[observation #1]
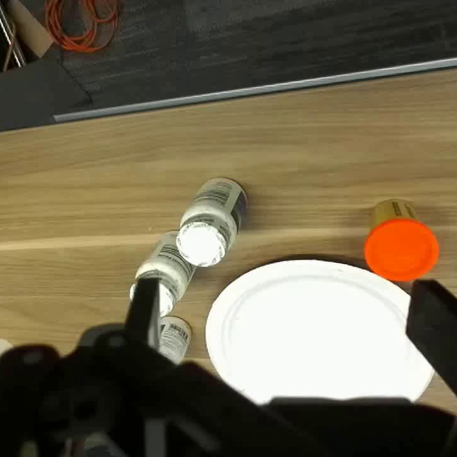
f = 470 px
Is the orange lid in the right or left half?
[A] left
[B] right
[B]
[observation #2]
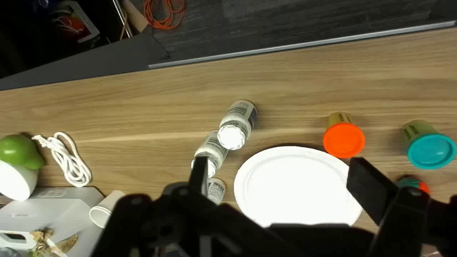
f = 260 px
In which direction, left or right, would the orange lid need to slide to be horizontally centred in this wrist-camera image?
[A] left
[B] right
[A]
